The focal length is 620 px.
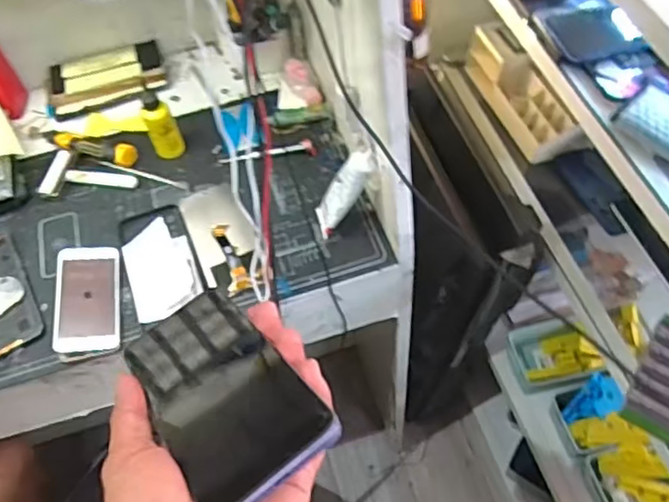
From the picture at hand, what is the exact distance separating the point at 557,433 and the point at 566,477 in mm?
70

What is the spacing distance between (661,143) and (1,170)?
77.5cm

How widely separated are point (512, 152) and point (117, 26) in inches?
24.66

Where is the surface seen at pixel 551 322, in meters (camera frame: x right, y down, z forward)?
(0.388, 0.128, 1.101)

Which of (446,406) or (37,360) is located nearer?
(37,360)

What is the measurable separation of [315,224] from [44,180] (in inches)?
14.30

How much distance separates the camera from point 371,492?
1.301 metres

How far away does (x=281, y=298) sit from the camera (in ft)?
2.278

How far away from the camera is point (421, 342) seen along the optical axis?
1.112m

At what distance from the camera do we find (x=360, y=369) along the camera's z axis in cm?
141.5

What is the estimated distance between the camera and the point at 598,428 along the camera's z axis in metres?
0.978

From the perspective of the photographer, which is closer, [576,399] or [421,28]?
[421,28]

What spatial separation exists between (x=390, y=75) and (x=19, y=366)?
503 mm

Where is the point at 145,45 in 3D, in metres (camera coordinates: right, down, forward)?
(-0.274, -0.299, 0.893)

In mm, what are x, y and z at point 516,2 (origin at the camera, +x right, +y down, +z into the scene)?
(231, -316, 782)

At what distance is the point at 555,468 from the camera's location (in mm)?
1023

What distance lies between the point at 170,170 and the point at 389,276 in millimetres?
324

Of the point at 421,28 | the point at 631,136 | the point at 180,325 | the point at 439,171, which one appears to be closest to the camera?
the point at 180,325

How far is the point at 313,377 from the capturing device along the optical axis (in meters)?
0.321

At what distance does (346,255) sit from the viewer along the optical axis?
0.710 meters

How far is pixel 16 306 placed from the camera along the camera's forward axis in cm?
70.9

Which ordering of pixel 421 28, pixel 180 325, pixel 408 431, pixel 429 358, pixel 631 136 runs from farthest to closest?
pixel 408 431 → pixel 429 358 → pixel 631 136 → pixel 421 28 → pixel 180 325

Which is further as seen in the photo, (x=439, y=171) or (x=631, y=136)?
(x=439, y=171)
